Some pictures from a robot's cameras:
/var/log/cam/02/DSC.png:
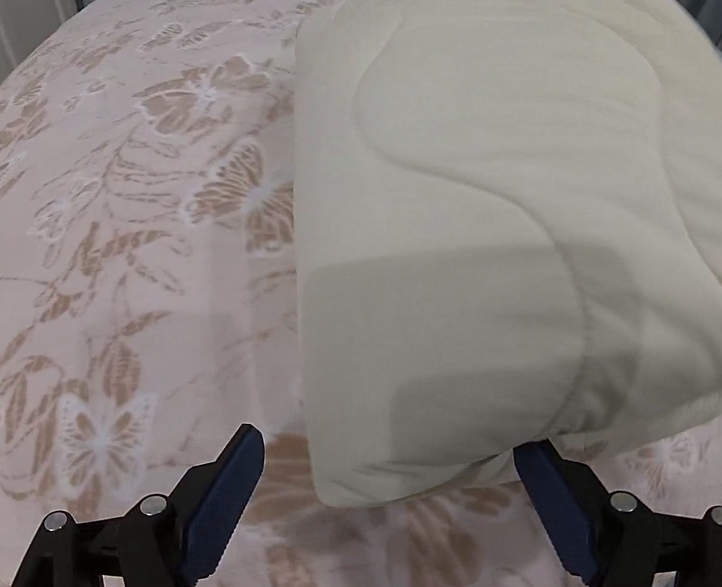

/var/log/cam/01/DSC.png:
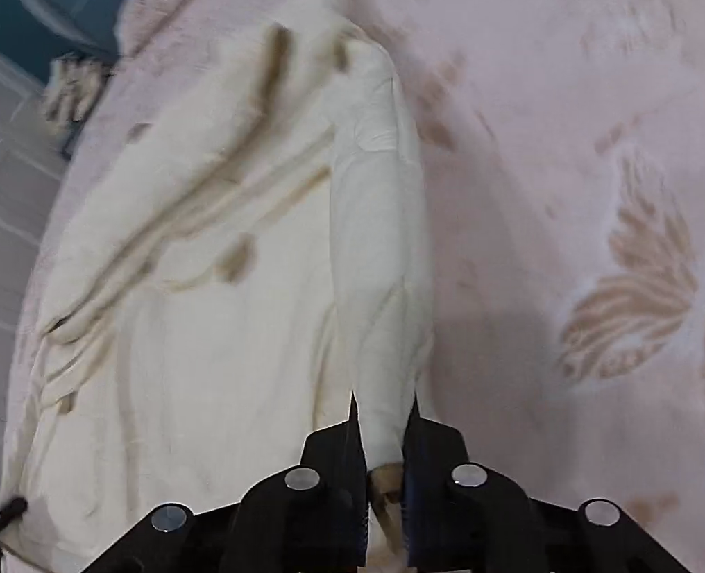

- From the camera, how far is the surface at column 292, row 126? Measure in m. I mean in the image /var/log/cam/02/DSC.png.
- It's about 0.274m away.
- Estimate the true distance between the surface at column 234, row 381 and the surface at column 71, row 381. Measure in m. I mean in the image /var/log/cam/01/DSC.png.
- My estimate is 0.259m.
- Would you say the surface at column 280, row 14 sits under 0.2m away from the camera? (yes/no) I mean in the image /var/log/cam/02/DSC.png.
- no
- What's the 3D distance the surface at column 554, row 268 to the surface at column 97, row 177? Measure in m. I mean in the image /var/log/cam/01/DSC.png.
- Best guess: 0.807m.
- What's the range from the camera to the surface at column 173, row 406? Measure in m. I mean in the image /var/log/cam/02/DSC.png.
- Maybe 0.167m.
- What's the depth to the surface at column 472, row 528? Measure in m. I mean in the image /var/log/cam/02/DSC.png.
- Close to 0.147m.
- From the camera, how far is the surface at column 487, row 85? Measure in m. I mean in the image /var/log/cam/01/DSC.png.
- Estimated at 0.217m.
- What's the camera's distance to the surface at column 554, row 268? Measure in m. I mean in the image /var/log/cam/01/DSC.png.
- Approximately 0.158m.
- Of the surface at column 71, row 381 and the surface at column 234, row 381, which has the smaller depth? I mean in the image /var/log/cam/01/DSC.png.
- It looks like the surface at column 234, row 381 is nearer.
